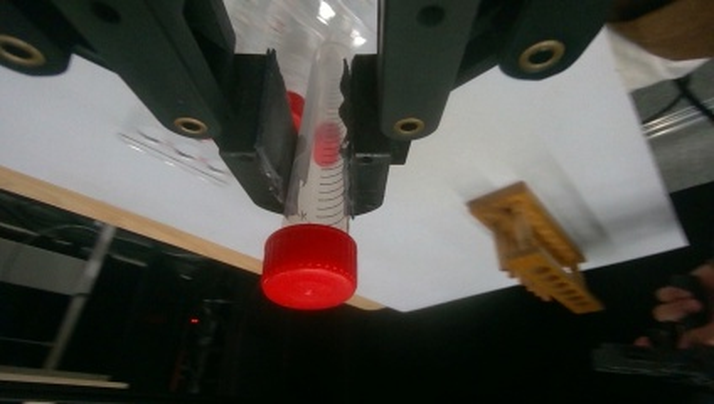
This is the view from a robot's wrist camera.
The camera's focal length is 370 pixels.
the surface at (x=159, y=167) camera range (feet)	1.2
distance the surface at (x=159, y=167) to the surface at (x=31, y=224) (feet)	6.3
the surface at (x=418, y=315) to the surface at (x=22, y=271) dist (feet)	5.0
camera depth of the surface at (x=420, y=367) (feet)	4.6
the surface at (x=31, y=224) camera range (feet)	5.7
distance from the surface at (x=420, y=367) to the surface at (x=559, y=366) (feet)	1.7
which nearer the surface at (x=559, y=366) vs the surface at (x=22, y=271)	surface at (x=559, y=366)
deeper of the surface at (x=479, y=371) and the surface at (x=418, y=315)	surface at (x=418, y=315)
